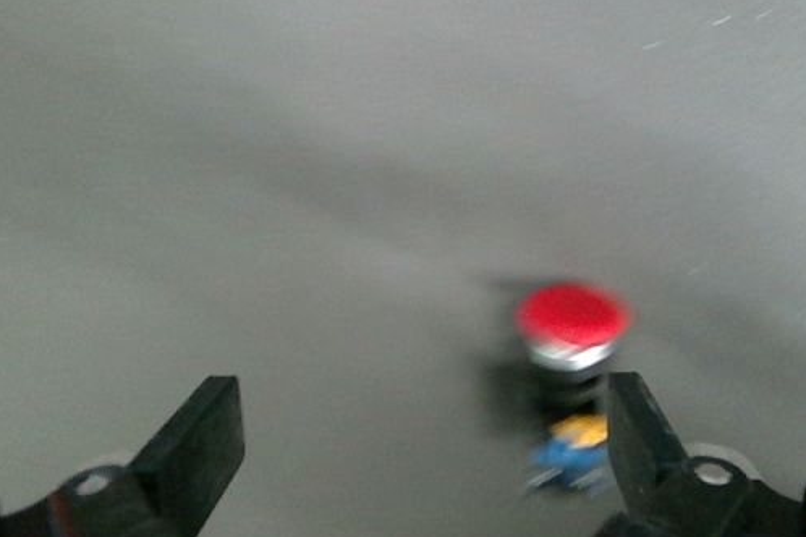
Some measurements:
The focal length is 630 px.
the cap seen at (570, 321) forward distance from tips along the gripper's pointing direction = 0.068 m
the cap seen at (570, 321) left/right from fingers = right 0.049 m
